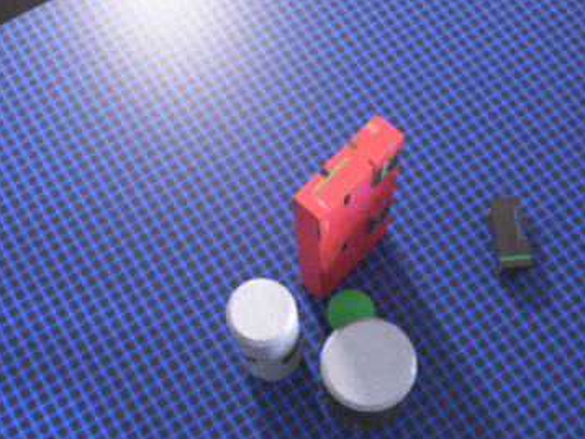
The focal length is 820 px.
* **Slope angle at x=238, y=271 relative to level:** 0 degrees
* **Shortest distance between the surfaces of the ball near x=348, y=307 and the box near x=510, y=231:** 12 cm
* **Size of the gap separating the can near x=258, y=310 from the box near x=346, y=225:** 4 cm
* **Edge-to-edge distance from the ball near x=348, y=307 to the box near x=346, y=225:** 1 cm
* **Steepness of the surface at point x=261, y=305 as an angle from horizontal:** 0 degrees
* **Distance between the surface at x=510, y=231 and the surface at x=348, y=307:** 17 cm
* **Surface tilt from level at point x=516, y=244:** 0 degrees
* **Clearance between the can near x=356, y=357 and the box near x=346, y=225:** 6 cm
